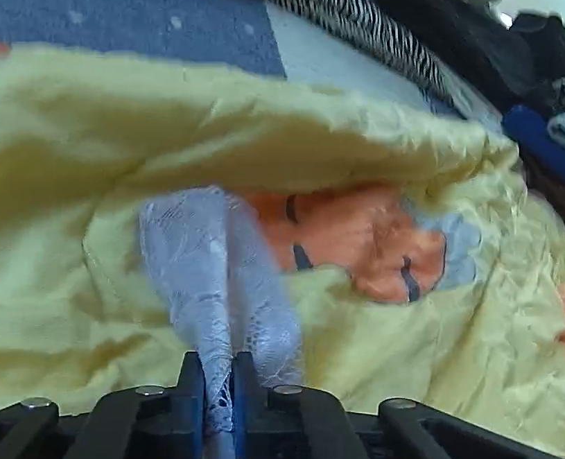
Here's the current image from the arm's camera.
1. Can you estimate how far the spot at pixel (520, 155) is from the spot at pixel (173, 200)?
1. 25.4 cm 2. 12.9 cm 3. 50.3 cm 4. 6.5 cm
3
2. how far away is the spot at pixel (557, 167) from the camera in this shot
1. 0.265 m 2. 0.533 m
2
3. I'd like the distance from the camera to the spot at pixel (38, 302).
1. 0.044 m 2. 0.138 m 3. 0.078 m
2
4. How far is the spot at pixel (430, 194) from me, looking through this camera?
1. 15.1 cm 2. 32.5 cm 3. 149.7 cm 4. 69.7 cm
2
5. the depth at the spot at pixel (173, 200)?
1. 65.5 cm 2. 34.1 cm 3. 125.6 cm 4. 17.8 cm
4
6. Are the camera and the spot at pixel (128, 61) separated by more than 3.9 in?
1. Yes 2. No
1
